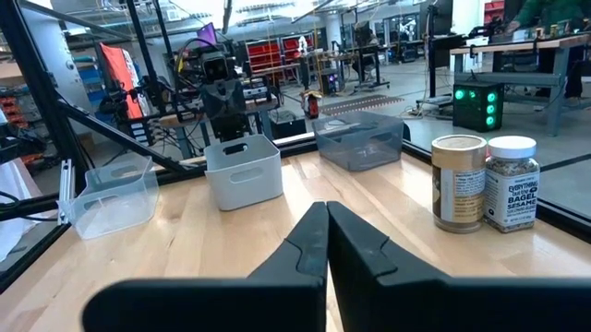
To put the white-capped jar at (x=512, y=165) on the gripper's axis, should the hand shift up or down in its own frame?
Down
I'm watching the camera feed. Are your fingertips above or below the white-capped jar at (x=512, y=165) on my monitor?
Below
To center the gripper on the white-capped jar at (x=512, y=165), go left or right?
Right
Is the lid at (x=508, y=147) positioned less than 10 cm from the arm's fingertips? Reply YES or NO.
NO
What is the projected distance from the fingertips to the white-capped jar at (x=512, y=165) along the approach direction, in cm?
21.6 cm
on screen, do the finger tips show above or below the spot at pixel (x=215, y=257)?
Above
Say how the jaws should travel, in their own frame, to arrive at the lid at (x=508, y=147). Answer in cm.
22.1 cm to the right; 3.9 cm down; 21.7 cm forward
